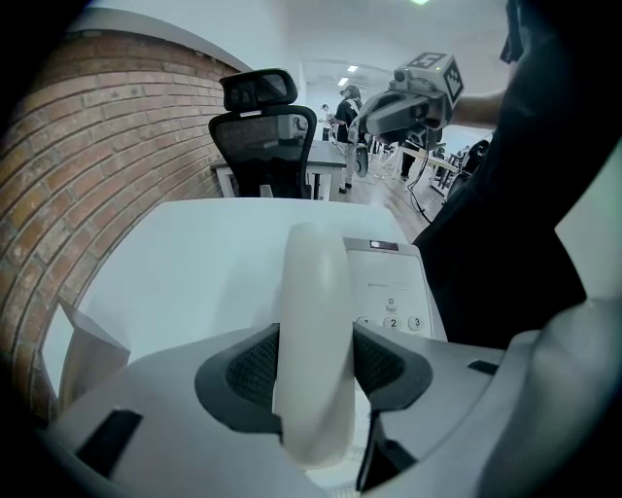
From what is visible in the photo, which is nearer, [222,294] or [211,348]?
[211,348]

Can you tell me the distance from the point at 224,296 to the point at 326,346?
18.9 centimetres

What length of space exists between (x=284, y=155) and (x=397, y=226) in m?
0.612

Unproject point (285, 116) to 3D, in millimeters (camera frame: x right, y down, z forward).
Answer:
(-113, -549, 469)

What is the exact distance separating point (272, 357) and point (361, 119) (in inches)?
10.96

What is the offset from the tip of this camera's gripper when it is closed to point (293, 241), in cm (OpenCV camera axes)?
(-2.4, -6.1, 1.0)

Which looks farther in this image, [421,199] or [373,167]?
[373,167]

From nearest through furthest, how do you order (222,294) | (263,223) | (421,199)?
(222,294) → (263,223) → (421,199)

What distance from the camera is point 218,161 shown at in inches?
29.12

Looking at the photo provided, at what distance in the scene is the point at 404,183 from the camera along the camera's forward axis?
2.837m

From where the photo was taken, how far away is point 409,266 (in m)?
0.164

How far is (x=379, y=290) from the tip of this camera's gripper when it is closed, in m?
0.077

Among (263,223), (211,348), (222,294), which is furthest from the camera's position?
(263,223)

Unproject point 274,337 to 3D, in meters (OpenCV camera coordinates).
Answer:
(-0.023, 0.053, 0.080)

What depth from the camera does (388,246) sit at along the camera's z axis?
0.582 ft

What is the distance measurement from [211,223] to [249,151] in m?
0.507

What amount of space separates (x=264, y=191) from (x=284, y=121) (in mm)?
374

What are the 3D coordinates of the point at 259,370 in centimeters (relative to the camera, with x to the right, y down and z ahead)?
(-2.8, 6.2, 6.1)

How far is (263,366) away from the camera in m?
0.066

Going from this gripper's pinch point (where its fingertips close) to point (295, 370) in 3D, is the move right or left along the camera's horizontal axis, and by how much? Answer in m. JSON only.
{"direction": "left", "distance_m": 0.018}

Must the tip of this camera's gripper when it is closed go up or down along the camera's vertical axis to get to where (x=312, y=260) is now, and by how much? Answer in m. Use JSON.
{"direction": "up", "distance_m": 0.046}

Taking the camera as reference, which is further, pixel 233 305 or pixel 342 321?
pixel 233 305

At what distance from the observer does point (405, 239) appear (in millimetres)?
306

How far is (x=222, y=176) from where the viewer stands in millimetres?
778

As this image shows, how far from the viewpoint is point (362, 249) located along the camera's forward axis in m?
0.174

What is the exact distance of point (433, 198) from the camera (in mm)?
2428

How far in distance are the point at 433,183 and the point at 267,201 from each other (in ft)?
13.798
